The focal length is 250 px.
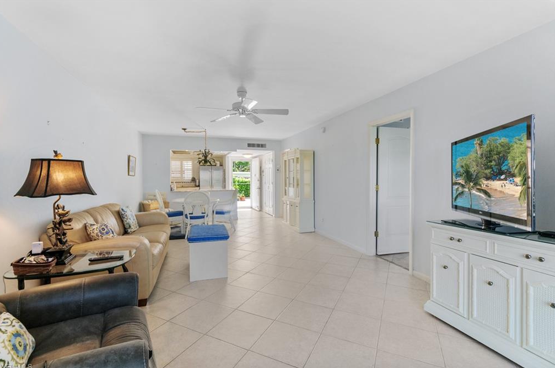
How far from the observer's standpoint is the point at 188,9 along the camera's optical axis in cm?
181

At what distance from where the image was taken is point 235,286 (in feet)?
9.81

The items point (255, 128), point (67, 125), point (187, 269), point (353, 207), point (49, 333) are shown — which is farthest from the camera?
point (255, 128)

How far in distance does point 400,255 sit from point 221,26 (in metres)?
4.14

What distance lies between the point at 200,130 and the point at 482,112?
569 cm

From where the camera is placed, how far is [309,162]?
611 cm

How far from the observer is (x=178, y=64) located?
2.69 metres

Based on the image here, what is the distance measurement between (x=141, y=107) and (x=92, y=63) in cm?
168

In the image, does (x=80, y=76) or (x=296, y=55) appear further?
(x=80, y=76)

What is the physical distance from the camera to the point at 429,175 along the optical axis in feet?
10.1

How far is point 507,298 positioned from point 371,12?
2.29 m

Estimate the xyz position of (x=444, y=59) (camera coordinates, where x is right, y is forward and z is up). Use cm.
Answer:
(177, 265, 131)

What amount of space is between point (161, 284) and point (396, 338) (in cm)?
260

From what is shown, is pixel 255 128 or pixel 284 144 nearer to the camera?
pixel 255 128

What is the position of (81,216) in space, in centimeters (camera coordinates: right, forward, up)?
(-223, 281, -37)

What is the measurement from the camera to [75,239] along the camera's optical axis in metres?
2.50

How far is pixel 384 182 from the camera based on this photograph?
13.6 feet

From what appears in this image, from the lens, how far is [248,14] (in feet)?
6.13

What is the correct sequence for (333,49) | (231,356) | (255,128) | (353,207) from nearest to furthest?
(231,356)
(333,49)
(353,207)
(255,128)

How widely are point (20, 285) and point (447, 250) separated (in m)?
3.39

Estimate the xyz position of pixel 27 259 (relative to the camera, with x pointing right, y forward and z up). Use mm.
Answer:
(-1827, 1804, -550)

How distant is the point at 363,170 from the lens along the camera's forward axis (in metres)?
4.23

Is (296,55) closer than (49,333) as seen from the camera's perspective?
No
